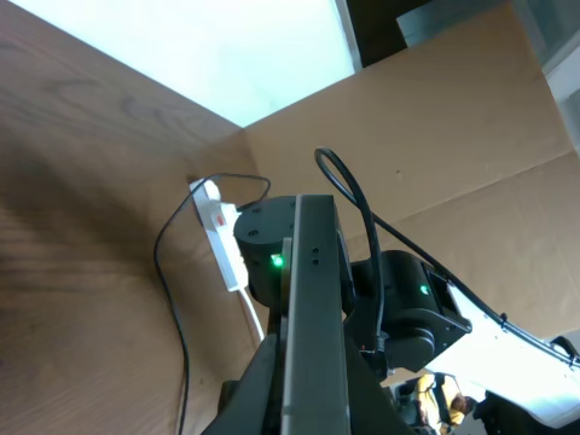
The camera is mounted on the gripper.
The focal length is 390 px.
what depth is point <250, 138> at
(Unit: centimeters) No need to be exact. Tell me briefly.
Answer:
Roughly 113 cm.
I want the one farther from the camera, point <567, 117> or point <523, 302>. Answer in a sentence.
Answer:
I think point <567, 117>.
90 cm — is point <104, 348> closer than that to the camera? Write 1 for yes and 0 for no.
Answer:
1
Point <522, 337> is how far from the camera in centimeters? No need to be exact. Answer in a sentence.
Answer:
It's about 32 cm away.
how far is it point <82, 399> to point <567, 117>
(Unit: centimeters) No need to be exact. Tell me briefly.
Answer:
Roughly 339 cm in a straight line.
